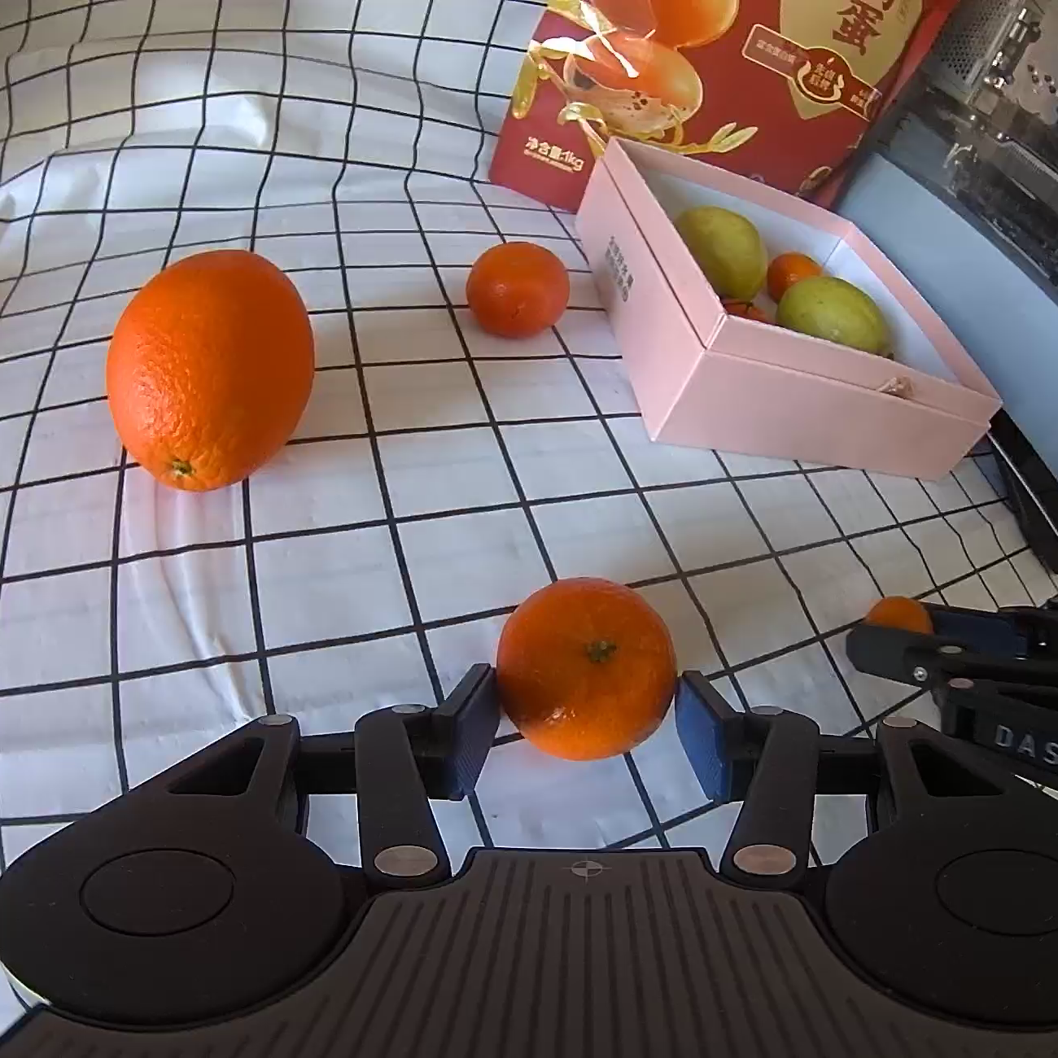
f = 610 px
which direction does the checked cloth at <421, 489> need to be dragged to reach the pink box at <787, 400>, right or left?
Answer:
Right
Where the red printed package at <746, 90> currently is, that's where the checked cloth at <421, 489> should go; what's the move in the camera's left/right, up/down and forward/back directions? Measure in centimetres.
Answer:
Right 15.8 centimetres, up 26.3 centimetres, forward 9.3 centimetres
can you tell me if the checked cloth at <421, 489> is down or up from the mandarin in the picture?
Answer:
Up
